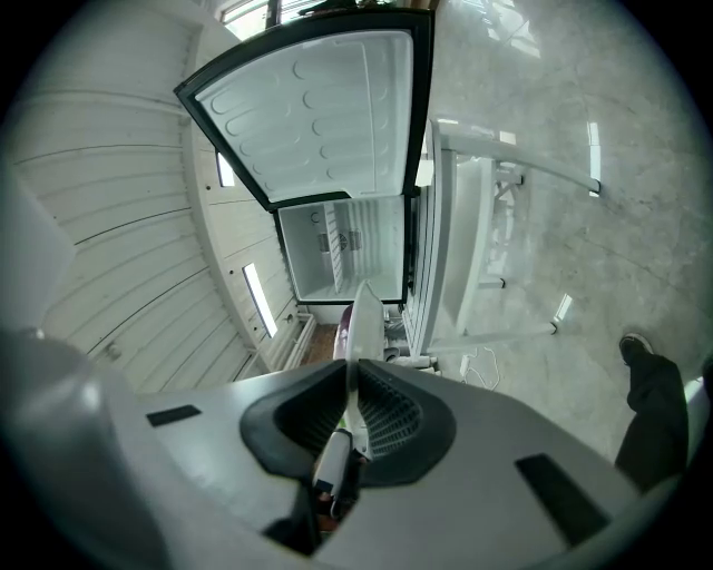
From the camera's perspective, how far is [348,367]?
0.334 ft

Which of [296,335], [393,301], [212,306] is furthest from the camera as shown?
[296,335]

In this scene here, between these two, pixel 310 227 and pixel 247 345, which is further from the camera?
pixel 247 345

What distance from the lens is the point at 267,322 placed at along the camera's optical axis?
237.1 cm

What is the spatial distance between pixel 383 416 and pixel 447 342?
0.70 m

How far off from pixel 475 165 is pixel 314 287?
79.6 cm

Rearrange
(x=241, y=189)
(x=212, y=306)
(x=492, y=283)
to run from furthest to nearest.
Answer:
(x=241, y=189) → (x=212, y=306) → (x=492, y=283)

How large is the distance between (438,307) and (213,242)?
7.497 ft

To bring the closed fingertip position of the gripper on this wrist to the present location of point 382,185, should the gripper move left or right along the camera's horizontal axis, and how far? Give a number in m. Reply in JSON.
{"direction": "right", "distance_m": 0.076}

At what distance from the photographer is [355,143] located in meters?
0.31

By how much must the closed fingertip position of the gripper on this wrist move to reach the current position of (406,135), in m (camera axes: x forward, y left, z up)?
(0.155, -0.106, 0.340)

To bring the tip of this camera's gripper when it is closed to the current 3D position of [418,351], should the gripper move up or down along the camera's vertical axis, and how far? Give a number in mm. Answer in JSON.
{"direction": "down", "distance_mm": 227}

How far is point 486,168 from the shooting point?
1.242 feet

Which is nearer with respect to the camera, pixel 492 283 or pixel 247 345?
pixel 492 283

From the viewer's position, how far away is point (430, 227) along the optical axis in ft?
1.40

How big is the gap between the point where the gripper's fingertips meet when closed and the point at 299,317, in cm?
440.8

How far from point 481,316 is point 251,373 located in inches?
129.02

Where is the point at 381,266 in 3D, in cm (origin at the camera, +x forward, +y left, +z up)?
(82.5, -12.8, 7.3)

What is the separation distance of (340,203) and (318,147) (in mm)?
390

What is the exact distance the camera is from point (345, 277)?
2.733ft

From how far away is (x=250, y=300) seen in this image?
2481 millimetres

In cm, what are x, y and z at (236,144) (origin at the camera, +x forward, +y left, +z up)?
(27.2, 27.2, 31.5)

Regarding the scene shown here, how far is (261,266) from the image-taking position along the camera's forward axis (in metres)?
2.84

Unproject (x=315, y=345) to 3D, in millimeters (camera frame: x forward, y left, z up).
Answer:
(3806, 947, -1536)

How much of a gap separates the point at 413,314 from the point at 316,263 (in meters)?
0.50

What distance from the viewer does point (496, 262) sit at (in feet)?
3.50

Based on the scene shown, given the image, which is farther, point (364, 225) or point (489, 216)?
point (364, 225)
